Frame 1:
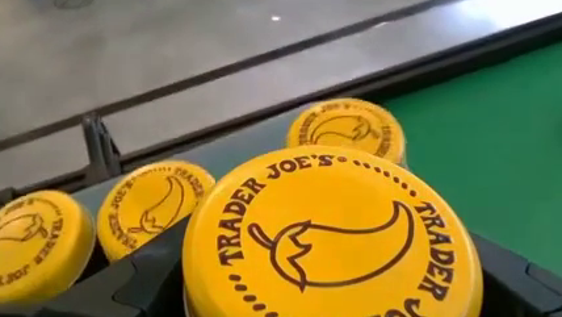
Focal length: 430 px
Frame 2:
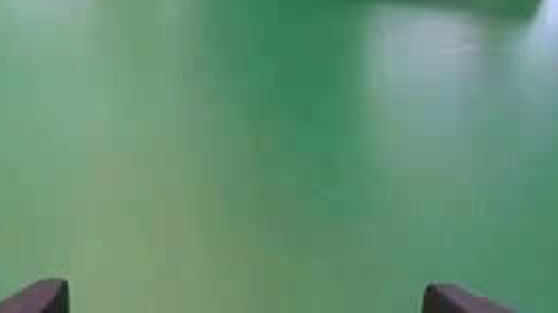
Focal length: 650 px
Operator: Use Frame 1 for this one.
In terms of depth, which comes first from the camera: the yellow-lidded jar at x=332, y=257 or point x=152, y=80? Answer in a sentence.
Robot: When the yellow-lidded jar at x=332, y=257 and point x=152, y=80 are compared by distance to the camera, the closer is the yellow-lidded jar at x=332, y=257.
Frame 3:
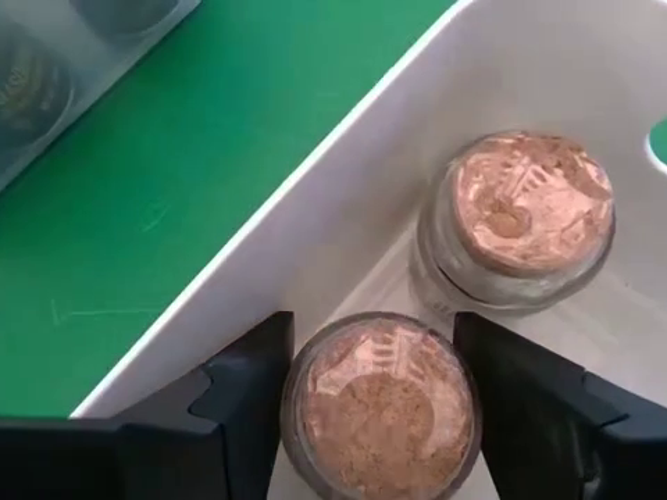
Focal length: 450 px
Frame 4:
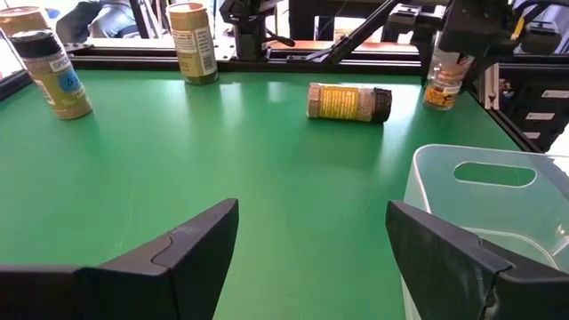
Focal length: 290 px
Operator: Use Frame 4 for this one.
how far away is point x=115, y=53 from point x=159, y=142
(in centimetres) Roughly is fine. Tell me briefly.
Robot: distance from point x=159, y=142 to point x=115, y=53 is roughly 32 cm
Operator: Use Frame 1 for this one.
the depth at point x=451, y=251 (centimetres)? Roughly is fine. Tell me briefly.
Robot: Point x=451, y=251 is at a depth of 7 cm.
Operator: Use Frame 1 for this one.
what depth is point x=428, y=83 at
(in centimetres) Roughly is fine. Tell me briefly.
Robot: Point x=428, y=83 is at a depth of 36 cm.
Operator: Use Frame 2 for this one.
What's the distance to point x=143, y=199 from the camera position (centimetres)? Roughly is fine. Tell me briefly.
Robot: Point x=143, y=199 has a depth from the camera of 23 cm.
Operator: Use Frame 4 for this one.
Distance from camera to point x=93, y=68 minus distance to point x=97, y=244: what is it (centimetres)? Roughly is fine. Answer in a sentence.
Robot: Subtracting the depth of point x=97, y=244 from that of point x=93, y=68 gives 28 cm.
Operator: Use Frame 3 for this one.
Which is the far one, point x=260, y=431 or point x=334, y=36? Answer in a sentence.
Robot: Checking point x=260, y=431 against point x=334, y=36, the farther from the camera turns out to be point x=334, y=36.
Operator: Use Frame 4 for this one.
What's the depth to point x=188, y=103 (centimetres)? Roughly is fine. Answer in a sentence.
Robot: Seen from the camera, point x=188, y=103 lies at a depth of 42 cm.
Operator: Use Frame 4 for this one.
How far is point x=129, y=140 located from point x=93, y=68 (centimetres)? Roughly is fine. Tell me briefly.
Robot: Point x=129, y=140 and point x=93, y=68 sit about 27 cm from each other.
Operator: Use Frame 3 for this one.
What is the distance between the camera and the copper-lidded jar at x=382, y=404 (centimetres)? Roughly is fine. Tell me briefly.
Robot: The depth of the copper-lidded jar at x=382, y=404 is 8 cm.
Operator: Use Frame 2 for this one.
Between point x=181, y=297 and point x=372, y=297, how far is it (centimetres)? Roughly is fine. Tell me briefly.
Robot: The estimated distance from point x=181, y=297 to point x=372, y=297 is 6 cm.
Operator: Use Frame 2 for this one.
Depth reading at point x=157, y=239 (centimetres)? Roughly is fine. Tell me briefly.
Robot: Measured from the camera, point x=157, y=239 is 22 cm away.
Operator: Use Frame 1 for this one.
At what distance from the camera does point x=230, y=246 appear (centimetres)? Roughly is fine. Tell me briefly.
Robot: Point x=230, y=246 sits 7 cm from the camera.
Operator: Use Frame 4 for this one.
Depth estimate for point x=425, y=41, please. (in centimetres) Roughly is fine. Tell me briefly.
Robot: Point x=425, y=41 has a depth from the camera of 36 cm.
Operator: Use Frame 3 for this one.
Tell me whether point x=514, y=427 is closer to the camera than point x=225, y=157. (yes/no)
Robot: Yes.
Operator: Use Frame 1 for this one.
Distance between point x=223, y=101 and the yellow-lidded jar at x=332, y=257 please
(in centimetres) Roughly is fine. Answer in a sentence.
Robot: The real-world distance between point x=223, y=101 and the yellow-lidded jar at x=332, y=257 is approximately 157 cm.
